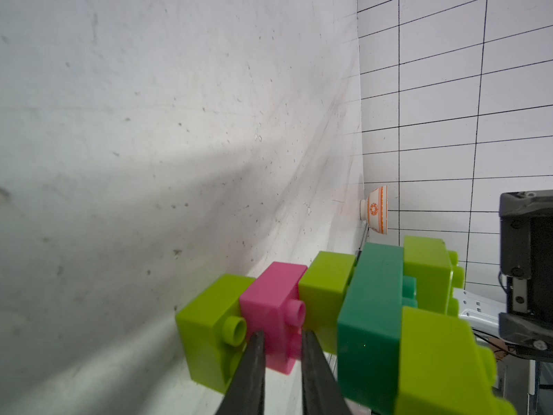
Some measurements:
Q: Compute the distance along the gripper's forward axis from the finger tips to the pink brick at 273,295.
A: Around 5 millimeters
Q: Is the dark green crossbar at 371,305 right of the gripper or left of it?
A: Right
